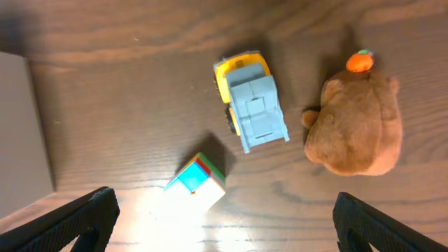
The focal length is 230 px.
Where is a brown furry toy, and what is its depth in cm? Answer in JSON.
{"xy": [355, 134], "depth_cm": 20.7}
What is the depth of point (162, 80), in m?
0.289
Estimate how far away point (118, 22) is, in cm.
28.4
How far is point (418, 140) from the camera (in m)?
0.281
